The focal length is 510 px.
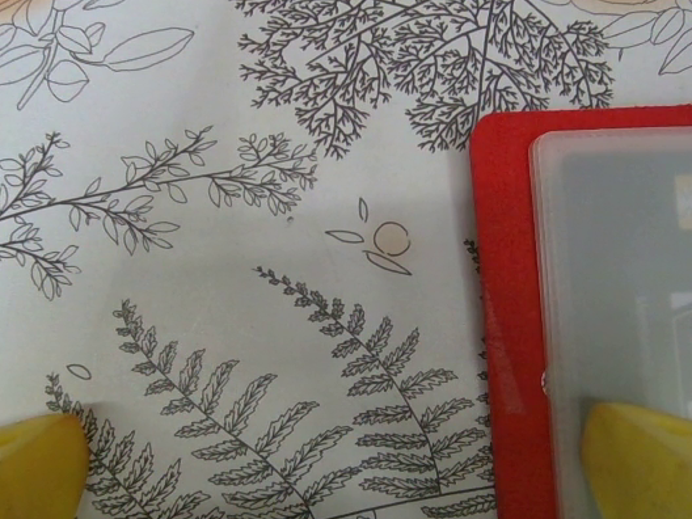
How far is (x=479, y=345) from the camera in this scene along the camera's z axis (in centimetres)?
10.4

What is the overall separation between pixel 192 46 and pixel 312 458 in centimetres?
9.1

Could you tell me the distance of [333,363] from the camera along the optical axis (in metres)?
0.102

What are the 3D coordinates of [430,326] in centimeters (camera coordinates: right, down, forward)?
(1.7, 1.4, 10.4)

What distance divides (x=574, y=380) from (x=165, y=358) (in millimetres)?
80

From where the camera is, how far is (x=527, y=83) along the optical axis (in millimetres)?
113

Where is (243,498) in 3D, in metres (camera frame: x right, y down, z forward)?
(-0.020, 0.046, 0.098)

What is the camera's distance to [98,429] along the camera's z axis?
0.321 feet

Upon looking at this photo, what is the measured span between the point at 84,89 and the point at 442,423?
0.338 ft

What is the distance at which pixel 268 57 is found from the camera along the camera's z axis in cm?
11.1

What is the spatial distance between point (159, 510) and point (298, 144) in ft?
0.255

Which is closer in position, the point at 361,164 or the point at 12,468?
the point at 12,468

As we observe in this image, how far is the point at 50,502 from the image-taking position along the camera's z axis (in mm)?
82

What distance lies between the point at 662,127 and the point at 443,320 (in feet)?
0.198

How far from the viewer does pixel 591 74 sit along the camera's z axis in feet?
0.374

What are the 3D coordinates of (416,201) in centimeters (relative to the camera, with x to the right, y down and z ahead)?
(1.5, -1.2, 10.8)

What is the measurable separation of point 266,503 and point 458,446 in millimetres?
39

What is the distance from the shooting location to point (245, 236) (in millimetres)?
105

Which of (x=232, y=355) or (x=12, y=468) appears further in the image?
(x=232, y=355)

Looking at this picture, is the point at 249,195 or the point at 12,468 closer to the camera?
the point at 12,468

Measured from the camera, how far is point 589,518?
0.099 m
